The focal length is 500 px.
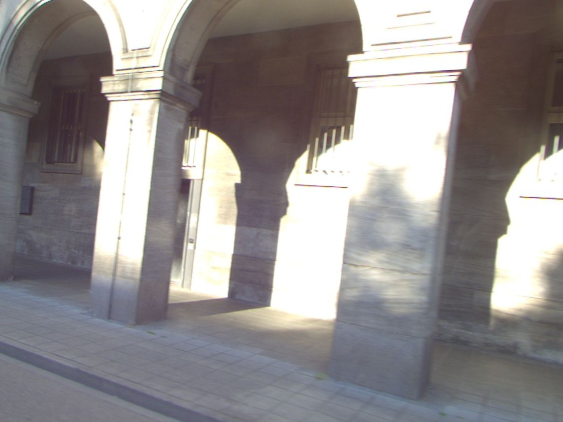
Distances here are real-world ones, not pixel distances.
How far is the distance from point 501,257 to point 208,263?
207 inches

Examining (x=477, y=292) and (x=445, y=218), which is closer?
(x=445, y=218)

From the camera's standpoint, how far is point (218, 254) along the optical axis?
997 centimetres

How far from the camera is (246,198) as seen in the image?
388 inches

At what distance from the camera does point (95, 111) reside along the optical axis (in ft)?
38.5

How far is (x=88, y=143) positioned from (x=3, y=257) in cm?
418

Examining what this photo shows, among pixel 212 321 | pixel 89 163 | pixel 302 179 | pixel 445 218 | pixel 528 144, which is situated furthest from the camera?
pixel 89 163

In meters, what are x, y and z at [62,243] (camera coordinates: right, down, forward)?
(-5.50, 0.78, 11.85)

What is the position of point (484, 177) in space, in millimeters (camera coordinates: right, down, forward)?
(3081, -477, 8152)

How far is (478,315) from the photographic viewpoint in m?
7.96

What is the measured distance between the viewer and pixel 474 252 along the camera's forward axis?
26.6ft

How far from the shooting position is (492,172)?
813 centimetres

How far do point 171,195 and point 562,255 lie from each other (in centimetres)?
565

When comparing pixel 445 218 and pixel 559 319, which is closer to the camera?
pixel 445 218

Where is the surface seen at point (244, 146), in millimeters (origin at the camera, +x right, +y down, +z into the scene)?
(-777, -1234, 10001)

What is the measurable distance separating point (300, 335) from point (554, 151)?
465 centimetres

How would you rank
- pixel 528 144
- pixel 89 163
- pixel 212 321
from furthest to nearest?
pixel 89 163 → pixel 528 144 → pixel 212 321

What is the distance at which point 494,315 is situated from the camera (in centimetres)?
789

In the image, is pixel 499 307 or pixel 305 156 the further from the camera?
pixel 305 156

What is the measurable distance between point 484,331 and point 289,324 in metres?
2.94

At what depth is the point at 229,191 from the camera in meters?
10.0

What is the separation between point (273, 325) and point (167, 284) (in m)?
1.80

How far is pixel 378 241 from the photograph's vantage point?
521 cm
